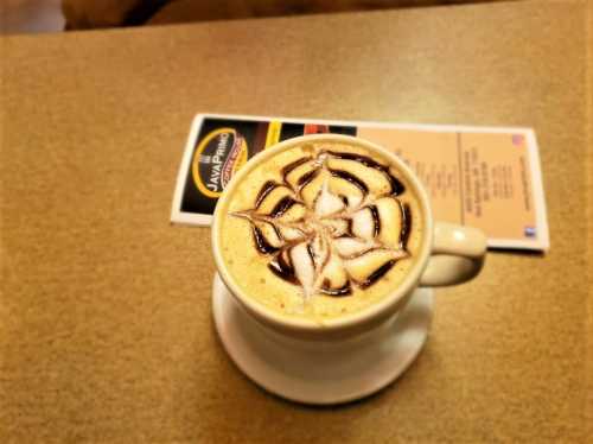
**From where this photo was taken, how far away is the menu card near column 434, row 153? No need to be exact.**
It's about 0.46 m away.

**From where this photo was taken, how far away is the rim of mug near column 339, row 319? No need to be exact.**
It's about 0.31 m away.

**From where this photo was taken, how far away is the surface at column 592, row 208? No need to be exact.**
It's about 0.43 m away.

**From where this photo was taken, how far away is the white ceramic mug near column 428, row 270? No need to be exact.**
It's about 0.35 m away.

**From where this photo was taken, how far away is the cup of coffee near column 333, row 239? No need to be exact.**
It's about 0.35 m away.

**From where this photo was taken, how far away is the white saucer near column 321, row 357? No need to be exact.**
It's about 0.37 m away.

